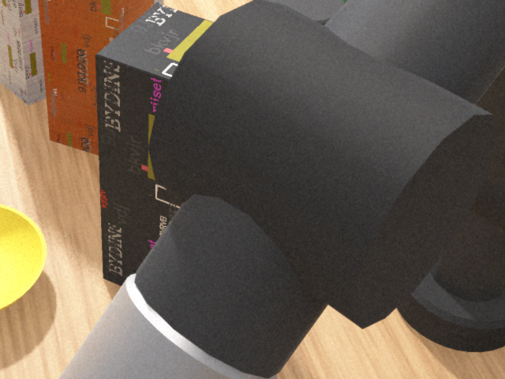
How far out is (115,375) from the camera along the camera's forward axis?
0.27 m

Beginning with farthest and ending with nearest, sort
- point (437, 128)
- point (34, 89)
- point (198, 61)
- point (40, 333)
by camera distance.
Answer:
point (34, 89)
point (40, 333)
point (198, 61)
point (437, 128)

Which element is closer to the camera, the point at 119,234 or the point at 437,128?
the point at 437,128

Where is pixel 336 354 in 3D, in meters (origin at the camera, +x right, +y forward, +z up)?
(0.061, 0.610, -0.120)

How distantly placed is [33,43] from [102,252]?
23.7cm

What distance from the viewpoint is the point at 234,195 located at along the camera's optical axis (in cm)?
26.6

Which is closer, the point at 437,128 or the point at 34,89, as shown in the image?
the point at 437,128

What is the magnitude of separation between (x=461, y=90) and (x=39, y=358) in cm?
39.7

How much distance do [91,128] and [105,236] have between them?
151mm

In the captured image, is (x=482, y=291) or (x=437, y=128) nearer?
(x=437, y=128)

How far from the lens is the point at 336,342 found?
24.35 inches

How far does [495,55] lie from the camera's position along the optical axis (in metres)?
0.30

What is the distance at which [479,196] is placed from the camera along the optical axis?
545 millimetres

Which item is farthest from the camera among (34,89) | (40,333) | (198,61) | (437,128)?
(34,89)

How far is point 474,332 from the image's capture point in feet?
1.98

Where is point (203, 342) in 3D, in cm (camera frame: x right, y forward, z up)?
(-1.6, 26.8, -4.9)

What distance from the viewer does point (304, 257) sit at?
25.5 cm

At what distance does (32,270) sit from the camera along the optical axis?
62.2cm

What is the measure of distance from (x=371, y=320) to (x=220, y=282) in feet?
0.17

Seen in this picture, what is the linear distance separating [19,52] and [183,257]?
1.768 ft

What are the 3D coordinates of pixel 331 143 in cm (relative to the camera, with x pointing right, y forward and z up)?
(2.3, 24.6, 1.3)

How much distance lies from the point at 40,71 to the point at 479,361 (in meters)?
0.46

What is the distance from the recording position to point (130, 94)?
0.52 metres
